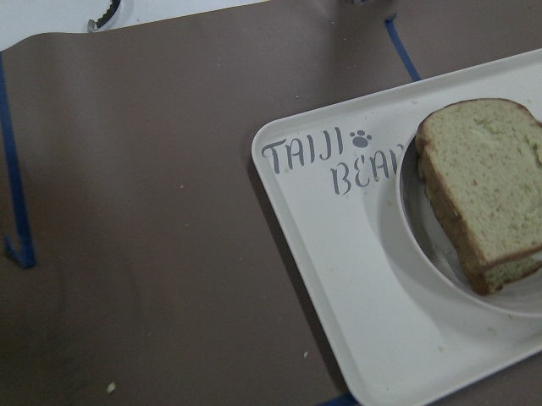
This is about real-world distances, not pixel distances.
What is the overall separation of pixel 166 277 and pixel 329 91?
23.6 centimetres

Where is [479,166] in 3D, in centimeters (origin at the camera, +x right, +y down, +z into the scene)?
(17.1, -3.2, 32.4)

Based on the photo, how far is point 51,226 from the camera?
322mm

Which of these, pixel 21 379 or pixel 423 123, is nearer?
pixel 21 379

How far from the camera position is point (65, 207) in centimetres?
32.8

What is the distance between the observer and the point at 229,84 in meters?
0.387

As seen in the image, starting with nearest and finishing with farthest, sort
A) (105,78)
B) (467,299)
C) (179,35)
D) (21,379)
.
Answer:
(21,379), (467,299), (105,78), (179,35)

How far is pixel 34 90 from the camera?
14.24 inches

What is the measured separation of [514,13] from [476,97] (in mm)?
144

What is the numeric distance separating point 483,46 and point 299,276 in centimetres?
33.6

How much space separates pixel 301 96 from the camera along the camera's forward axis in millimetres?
389

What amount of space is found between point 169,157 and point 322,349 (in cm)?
20.8

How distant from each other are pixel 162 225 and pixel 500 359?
29.5cm

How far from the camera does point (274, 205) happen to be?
1.132ft

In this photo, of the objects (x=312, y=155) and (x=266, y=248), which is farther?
(x=312, y=155)

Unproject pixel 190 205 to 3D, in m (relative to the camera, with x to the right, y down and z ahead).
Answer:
(-0.070, 0.001, 0.339)

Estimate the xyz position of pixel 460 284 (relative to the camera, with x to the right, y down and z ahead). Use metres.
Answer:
(0.159, 0.067, 0.332)

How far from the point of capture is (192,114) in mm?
370

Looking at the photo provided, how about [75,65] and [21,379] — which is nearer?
[21,379]

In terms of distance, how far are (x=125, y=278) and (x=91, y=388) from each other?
81mm

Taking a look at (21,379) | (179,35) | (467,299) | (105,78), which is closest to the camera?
(21,379)

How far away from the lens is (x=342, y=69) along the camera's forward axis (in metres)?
0.406

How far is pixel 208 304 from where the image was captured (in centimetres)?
31.2
